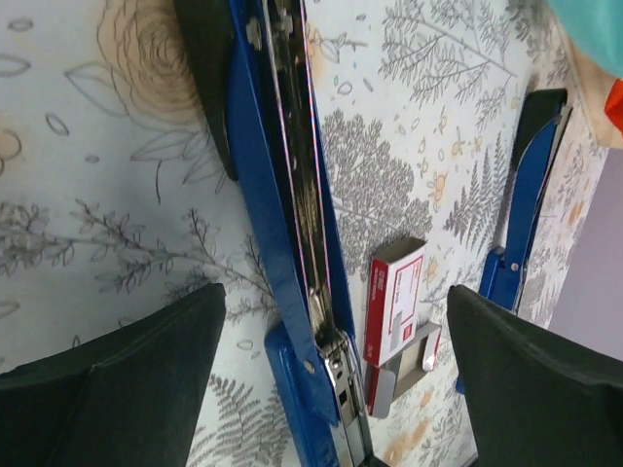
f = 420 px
* **measured fingertip distance to the blue stapler near (243, 34):** 8.6 centimetres.
